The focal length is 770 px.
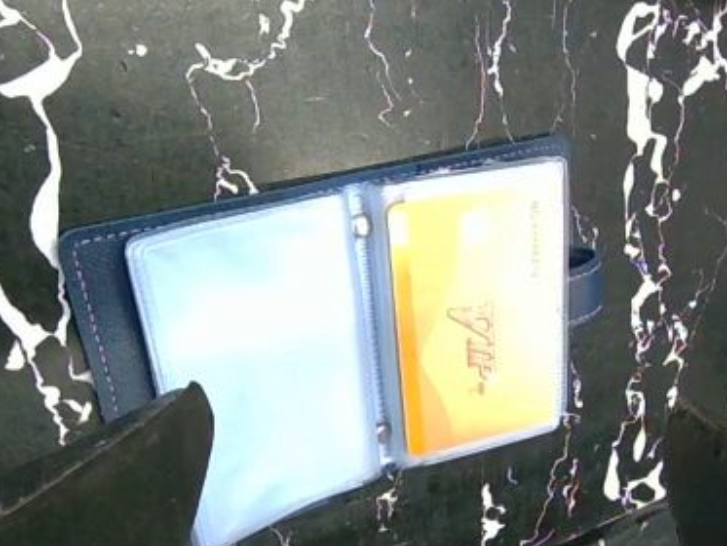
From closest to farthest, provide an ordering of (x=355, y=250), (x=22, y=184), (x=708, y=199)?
(x=22, y=184)
(x=355, y=250)
(x=708, y=199)

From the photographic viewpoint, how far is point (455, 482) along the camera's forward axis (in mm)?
278

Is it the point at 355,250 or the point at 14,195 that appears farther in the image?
the point at 355,250

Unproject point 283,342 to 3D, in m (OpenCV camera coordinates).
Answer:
(-0.022, 0.020, 0.219)

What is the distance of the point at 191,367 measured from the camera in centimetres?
21.1

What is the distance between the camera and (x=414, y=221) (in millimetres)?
224

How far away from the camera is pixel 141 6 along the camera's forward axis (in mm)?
191

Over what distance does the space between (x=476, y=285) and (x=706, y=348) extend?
146 mm

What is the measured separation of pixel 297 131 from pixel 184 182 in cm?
3.4

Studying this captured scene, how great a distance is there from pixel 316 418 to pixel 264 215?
0.064 meters

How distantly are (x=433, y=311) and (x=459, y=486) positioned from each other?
8.3 cm

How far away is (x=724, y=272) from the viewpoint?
1.023ft

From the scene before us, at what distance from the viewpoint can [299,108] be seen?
0.214m

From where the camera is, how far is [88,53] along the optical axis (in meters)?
0.189

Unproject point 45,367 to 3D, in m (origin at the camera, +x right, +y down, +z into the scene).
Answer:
(-0.081, 0.025, 0.204)

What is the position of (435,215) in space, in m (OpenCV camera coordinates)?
(0.021, -0.017, 0.225)

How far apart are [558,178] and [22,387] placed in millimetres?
162

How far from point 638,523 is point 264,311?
225 millimetres

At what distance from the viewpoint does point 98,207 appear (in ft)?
0.654

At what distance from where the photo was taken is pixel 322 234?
216 mm

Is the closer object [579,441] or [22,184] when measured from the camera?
[22,184]

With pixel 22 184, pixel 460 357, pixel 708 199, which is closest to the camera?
pixel 22 184
